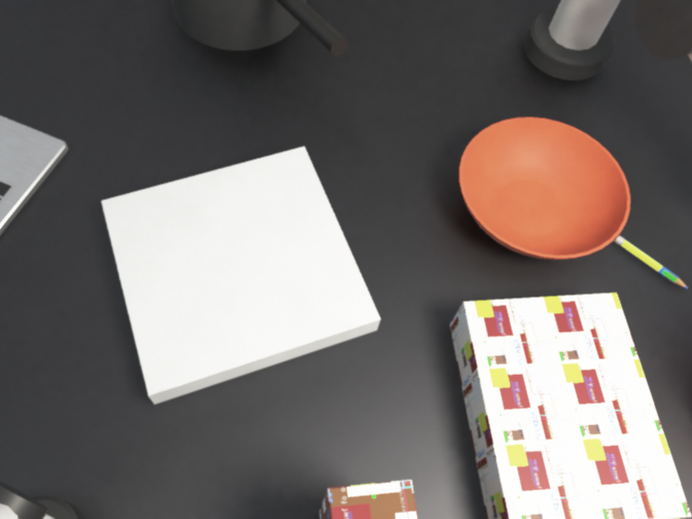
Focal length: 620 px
Q: Determine whether the box at (234, 273) is located at a distance greater than 160 cm from the camera. Return a boolean.
A: false
Q: Let me know the depth of the bowl at (544, 188). Reply in plain English.
A: The scene depth at the bowl at (544, 188) is 78.0 cm.
Q: The spot at pixel (530, 55) vs the spot at pixel (475, 287), which is nearer the lens? Reply in plain English.
A: When the spot at pixel (530, 55) and the spot at pixel (475, 287) are compared by distance to the camera, the closer is the spot at pixel (475, 287).
Q: Quick one: the spot at pixel (585, 426) nearer the lens than the pencil at (649, 261)? Return a boolean.
A: true
Q: How far away from the viewer does the spot at pixel (561, 414) sit? Reply in plain English.
A: Seen from the camera, the spot at pixel (561, 414) lies at a depth of 58.7 cm.
Q: how far is it the spot at pixel (585, 426) to the bowl at (544, 188)
Reply in plain English.
A: The 3D distance between the spot at pixel (585, 426) and the bowl at (544, 188) comes to 31.1 cm.
Q: distance from camera to the spot at pixel (522, 312)? Reply in plain English.
A: The z-distance from the camera to the spot at pixel (522, 312) is 63.4 cm.
Q: What is the Euclidean distance between the spot at pixel (181, 393) and the pencil at (649, 261)? Reply in plain English.
A: The estimated distance from the pencil at (649, 261) to the spot at pixel (181, 393) is 54.5 cm.
